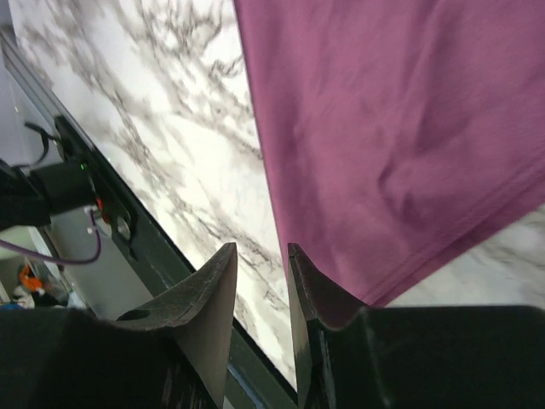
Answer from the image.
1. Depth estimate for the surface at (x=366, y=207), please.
The camera is 17 cm from the surface at (x=366, y=207).
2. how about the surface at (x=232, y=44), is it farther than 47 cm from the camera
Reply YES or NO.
NO.
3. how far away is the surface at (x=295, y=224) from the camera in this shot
It's roughly 22 cm from the lens.
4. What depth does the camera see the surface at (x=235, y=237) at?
Looks like 27 cm.
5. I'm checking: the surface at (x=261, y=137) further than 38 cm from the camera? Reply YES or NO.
NO.
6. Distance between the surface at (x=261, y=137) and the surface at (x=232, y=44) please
Around 6 cm.
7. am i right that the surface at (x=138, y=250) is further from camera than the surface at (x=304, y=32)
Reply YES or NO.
YES.
